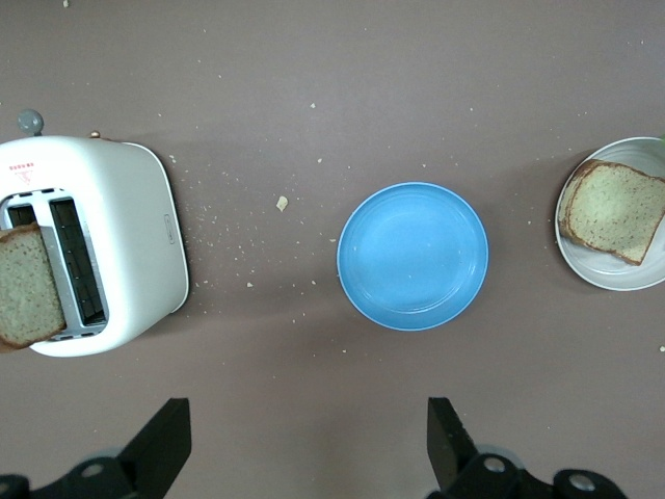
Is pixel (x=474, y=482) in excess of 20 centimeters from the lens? No.
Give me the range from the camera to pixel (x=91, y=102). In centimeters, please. Pixel (x=91, y=102) sits about 51.8 centimeters away.
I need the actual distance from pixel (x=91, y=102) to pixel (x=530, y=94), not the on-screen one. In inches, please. Roughly 22.3 inches.
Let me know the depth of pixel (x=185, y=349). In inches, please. About 22.7 inches from the camera.
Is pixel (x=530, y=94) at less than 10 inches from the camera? No.
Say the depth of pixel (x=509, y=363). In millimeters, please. Close to 577 millimeters.
